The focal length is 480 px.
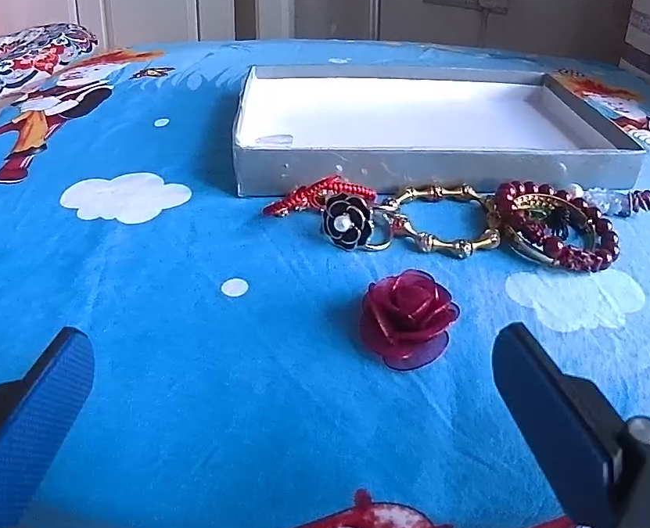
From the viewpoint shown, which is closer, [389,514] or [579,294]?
[389,514]

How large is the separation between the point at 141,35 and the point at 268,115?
0.760 metres

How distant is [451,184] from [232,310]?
160 mm

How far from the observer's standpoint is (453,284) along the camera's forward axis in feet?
0.767

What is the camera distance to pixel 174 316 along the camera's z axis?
212 millimetres

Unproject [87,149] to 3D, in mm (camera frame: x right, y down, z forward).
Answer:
(-187, -86, 338)

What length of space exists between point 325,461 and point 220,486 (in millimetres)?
37

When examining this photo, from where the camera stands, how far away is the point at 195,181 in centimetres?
30.3

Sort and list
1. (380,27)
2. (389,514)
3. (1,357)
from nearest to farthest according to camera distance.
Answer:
(389,514)
(1,357)
(380,27)

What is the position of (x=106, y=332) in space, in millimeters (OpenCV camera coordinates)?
(-97, 33, 200)

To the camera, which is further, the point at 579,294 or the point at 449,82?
the point at 449,82

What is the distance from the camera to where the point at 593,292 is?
22.8 cm

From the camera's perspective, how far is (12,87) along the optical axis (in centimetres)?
59.3

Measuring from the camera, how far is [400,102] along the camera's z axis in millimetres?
403

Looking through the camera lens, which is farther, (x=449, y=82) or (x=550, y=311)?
(x=449, y=82)

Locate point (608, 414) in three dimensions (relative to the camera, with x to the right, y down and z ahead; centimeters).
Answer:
(5.1, 2.9, 7.4)

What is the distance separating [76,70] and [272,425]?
1.658 feet

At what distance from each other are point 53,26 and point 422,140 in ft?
2.613

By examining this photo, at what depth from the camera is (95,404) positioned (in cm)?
17.1

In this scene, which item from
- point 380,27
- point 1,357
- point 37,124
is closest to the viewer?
point 1,357

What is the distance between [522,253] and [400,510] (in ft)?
0.517

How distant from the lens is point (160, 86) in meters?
0.441

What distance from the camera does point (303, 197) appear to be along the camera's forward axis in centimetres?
26.1
